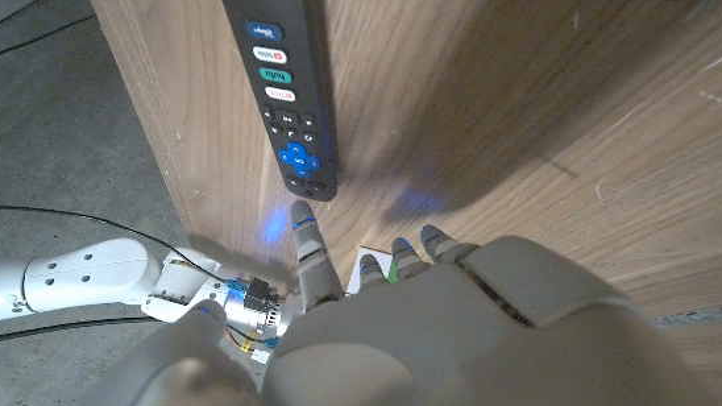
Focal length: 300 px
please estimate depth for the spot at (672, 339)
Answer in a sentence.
The camera is separated from the spot at (672, 339) by 26.3 centimeters.
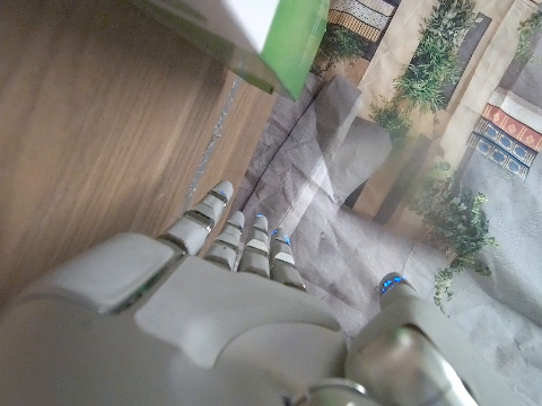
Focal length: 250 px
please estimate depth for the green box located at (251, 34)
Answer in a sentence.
The camera is separated from the green box located at (251, 34) by 6.4 centimeters.
